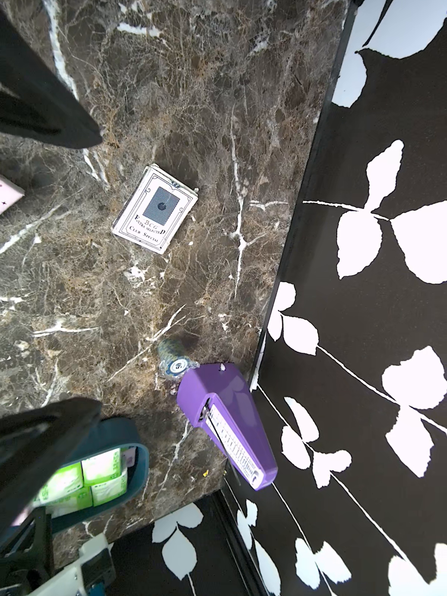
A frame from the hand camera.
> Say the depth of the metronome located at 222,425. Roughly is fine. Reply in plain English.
The depth is 17 inches.
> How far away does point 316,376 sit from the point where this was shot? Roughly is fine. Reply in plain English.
19 inches from the camera.
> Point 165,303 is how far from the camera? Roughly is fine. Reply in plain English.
Close to 16 inches.
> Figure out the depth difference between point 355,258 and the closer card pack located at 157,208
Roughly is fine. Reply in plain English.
Approximately 3 inches.
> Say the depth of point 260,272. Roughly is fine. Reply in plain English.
Somewhere near 18 inches.
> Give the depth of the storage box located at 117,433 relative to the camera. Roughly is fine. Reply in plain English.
It's about 17 inches away.
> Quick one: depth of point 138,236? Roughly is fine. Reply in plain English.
I'd estimate 12 inches.
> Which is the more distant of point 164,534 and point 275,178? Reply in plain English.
Point 164,534.
